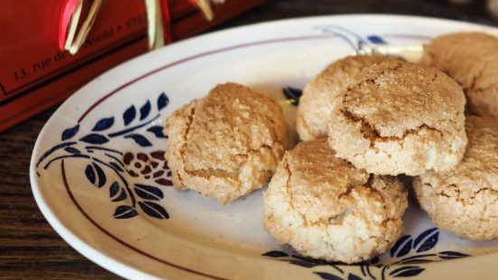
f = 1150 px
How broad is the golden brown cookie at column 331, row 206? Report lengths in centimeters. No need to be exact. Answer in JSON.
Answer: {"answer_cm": 4}
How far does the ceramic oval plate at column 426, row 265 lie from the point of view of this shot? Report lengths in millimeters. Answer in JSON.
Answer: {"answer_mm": 373}
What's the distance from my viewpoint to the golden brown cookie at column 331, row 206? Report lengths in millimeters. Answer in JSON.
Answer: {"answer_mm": 367}
